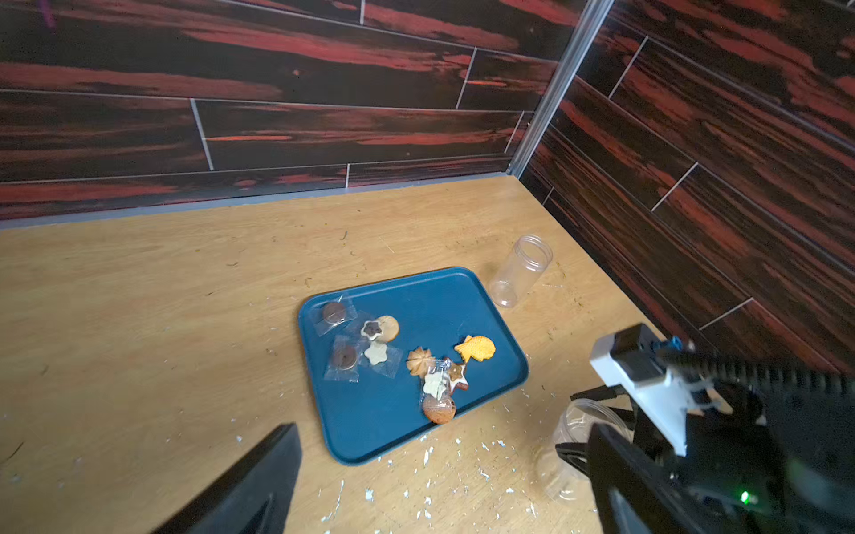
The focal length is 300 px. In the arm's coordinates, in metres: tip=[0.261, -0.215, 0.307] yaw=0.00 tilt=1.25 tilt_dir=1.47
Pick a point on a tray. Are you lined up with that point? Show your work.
Tray: pixel (441, 306)
Spot straight below the gripper: (350, 533)
Error right in the picture ≈ 0.095 m
Error up in the picture ≈ 0.278 m
Picture right, in the arm's axes = (cos(yaw), sin(yaw)) = (cos(0.00), sin(0.00)) = (1.000, 0.000)
Picture up, in the arm's axes = (-sin(yaw), cos(yaw)) = (0.000, 1.000)
Move = error right × picture right + error up × picture up = 0.095 × (1.000, 0.000) + 0.278 × (0.000, 1.000) = (0.095, 0.278) m
Target = tip + move = (0.261, -0.215) + (0.095, 0.278) = (0.356, 0.063) m
Distance to move = √(0.095² + 0.278²) = 0.294 m
Lined up (within 0.02 m)? 0.294 ≥ 0.02, so no
